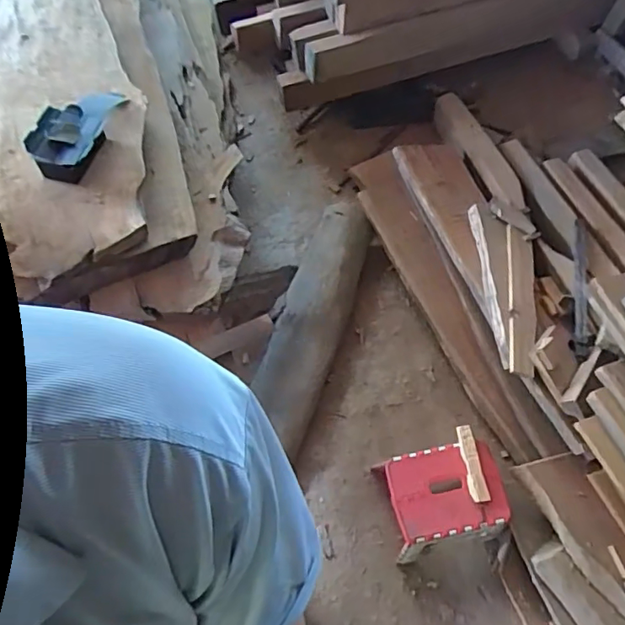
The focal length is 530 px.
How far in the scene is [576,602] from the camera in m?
1.203

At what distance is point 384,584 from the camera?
136.8 centimetres

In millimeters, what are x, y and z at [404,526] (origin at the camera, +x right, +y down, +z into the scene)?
(218, 506, 1246)

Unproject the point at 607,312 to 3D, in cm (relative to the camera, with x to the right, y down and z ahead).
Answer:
(73.2, 0.1, 131.0)

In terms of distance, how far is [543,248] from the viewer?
5.264 feet

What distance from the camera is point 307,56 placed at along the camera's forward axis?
182.8 centimetres

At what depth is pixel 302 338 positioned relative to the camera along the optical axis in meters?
1.520

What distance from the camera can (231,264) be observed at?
144.5 centimetres

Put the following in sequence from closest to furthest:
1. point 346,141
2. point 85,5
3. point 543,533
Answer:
1. point 543,533
2. point 85,5
3. point 346,141

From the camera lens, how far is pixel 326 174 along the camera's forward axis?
1.926 metres

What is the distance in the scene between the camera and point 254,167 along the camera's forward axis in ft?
6.401

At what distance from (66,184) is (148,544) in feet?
4.395

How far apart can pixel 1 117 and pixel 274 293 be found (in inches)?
35.65

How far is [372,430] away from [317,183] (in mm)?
907

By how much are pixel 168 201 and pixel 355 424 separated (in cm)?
82.5

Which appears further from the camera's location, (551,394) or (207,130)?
(207,130)

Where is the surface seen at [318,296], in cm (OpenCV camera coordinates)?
(2.0, -5.0, 169.6)

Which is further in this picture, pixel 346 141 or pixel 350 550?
pixel 346 141

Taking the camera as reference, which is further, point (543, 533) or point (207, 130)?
point (207, 130)

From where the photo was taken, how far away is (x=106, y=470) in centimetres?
19.1

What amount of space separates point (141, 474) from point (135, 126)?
4.876 feet

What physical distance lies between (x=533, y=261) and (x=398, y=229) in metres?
0.434

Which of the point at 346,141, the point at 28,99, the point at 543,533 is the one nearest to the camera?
the point at 543,533
